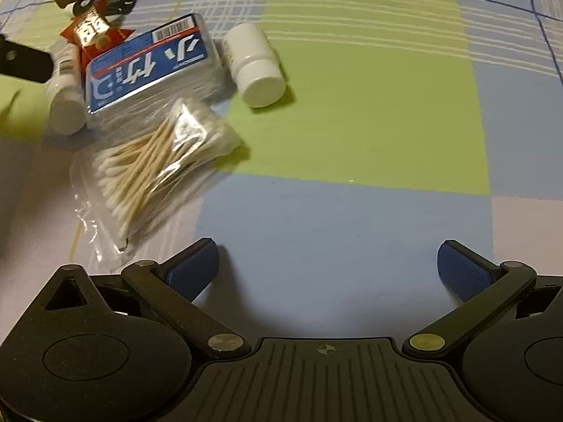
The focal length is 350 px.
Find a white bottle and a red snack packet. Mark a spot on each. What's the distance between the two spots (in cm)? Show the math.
White bottle: at (251, 59), depth: about 17.6 cm
Red snack packet: at (87, 30), depth: about 19.7 cm
Offset across the image: about 14.4 cm
Depth offset = 19.7 - 17.6 = 2.1 cm
Straight-line distance = sqrt(offset across the image^2 + depth offset^2) = sqrt(14.4^2 + 2.1^2) = 14.6 cm
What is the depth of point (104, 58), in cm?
17.6
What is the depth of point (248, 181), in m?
0.171
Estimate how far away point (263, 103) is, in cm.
18.6
